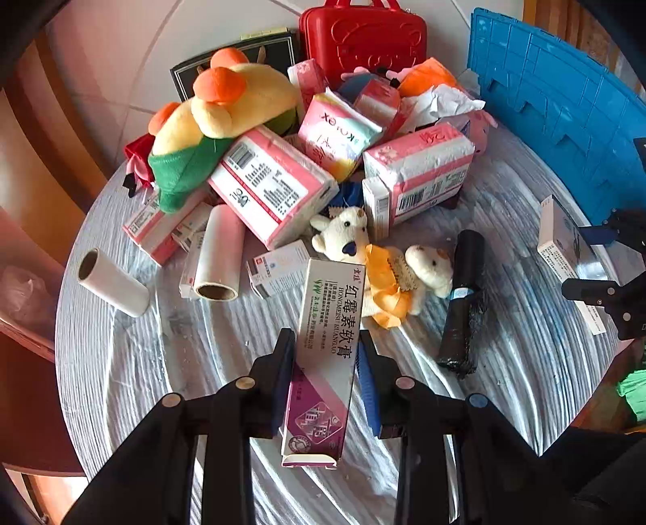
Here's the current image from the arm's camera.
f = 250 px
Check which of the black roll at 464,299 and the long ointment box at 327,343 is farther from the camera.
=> The black roll
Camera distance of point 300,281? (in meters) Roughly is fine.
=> Around 0.25 meters
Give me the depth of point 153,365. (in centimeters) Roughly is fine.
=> Around 22 centimeters
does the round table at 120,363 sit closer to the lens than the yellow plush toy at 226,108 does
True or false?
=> False
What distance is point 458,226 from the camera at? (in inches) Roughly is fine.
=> Around 11 inches
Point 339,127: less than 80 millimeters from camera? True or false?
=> False
